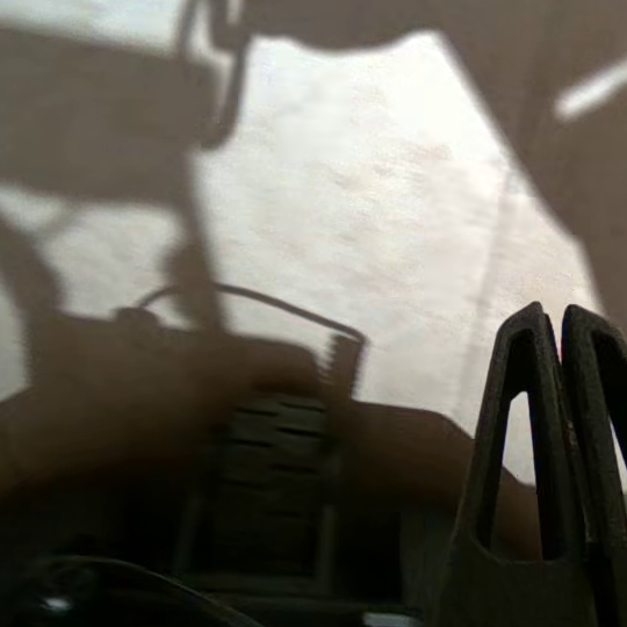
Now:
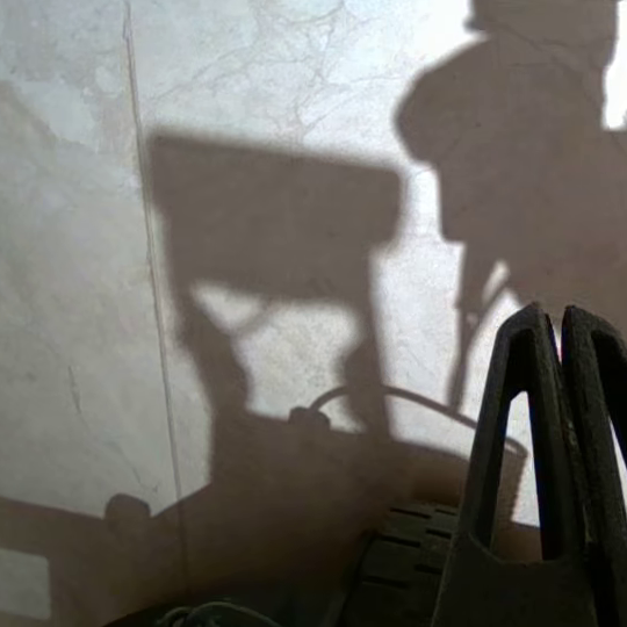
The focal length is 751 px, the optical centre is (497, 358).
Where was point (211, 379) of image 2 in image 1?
[16, 282]
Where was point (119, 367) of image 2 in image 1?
out of view
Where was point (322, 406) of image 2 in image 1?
[149, 305]
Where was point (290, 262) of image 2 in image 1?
[96, 160]
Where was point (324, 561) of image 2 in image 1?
[167, 448]
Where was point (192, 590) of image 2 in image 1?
[23, 485]
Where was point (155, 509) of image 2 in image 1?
out of view
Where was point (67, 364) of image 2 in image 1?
out of view
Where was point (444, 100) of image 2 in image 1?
out of view
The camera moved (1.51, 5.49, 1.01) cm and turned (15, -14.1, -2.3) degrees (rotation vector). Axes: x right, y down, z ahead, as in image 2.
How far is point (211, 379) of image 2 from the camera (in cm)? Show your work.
Match in image 1: (16, 282)
Lens distortion: small
With the camera's turn undone = (16, 282) rotated by (-15, 14.1, 2.3) degrees = (243, 464)
Shift in y = 464 − 379 = 85 px
Pixels from centre = 464 − 358 = 106 px
Depth = (focal length × move down − pixels from centre × move ahead) ÷ shift = (751 × 5.49 − 106 × 1.01) ÷ 85 = (4122.99 − 107.06) ÷ 85 = 4015.93 ÷ 85 = 47.2 cm
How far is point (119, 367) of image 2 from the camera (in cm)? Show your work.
Match in image 1: out of view, so can't triangulate
Estimated depth ≈ 48.1 cm
